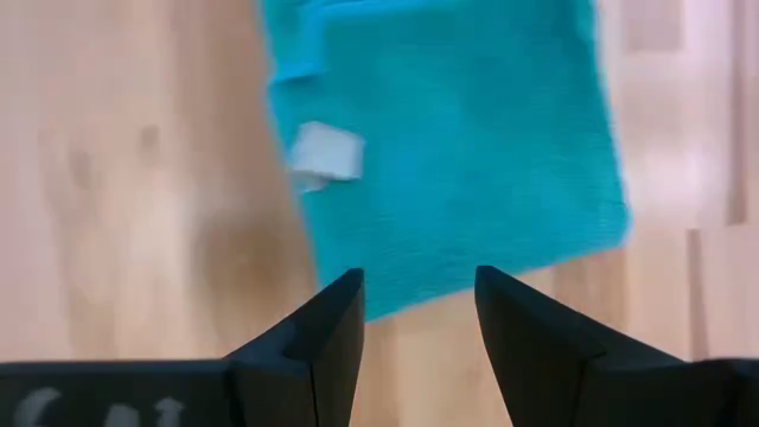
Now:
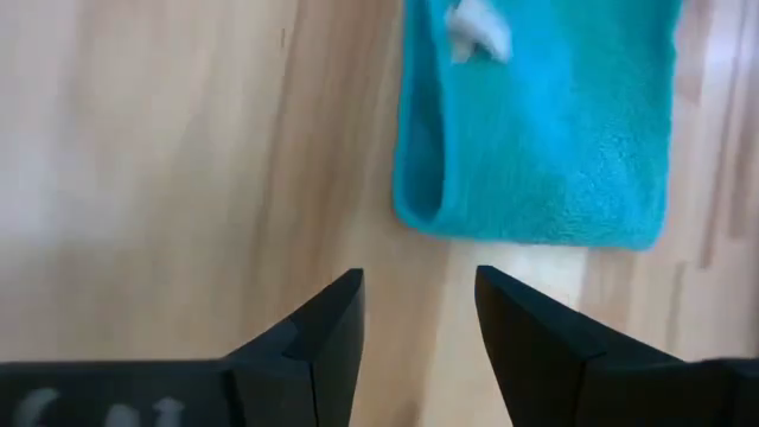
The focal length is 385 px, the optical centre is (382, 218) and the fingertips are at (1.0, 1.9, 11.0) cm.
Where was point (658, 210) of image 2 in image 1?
[616, 205]
